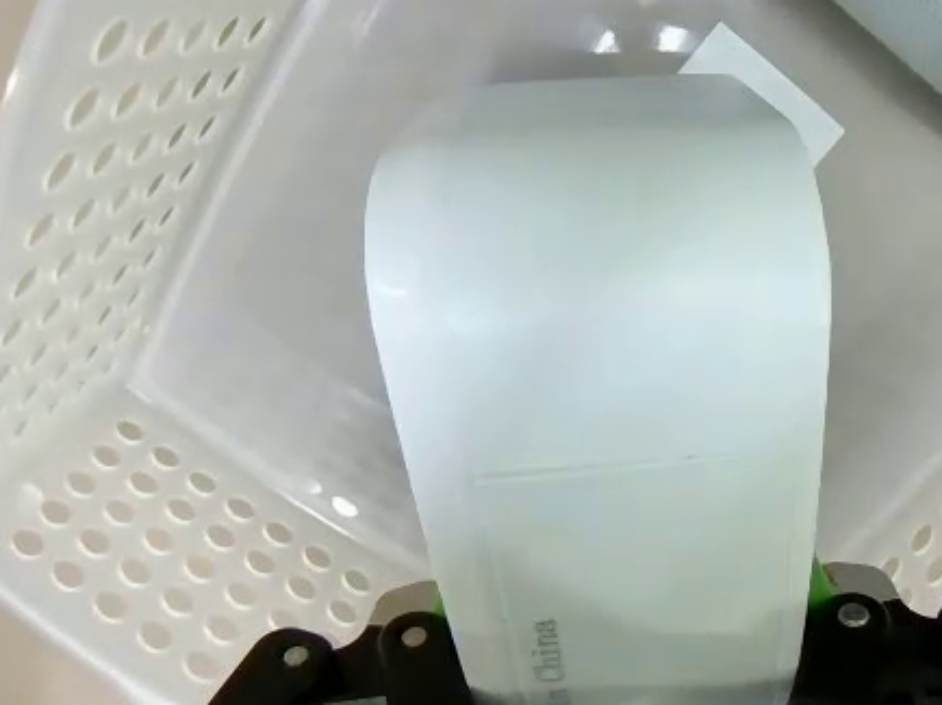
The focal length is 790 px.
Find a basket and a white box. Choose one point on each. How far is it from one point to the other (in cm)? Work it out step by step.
Basket: at (111, 191), depth: about 13.6 cm
White box: at (600, 408), depth: about 7.6 cm
Offset in the image plane: about 9.8 cm
Depth offset = 13.6 - 7.6 = 6.0 cm
Total distance = sqrt(offset in the image plane^2 + depth offset^2) = sqrt(9.8^2 + 6.0^2) = 11.5 cm
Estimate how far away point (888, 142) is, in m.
0.159
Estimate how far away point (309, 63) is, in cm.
16.3
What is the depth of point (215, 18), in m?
0.133
